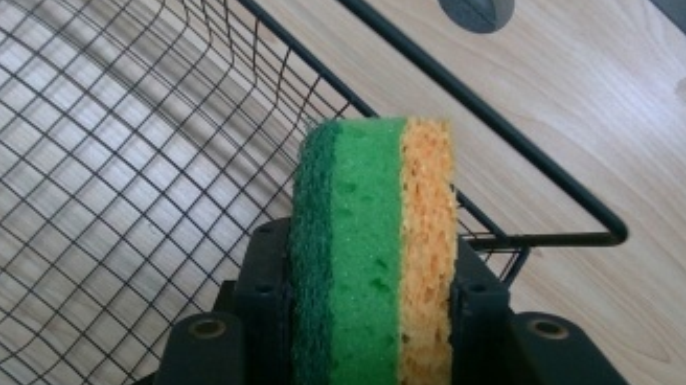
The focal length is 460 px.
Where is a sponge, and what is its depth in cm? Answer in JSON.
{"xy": [373, 216], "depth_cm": 7.4}
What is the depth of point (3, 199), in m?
0.183
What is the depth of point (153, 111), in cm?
20.0
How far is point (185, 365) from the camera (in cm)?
6.3
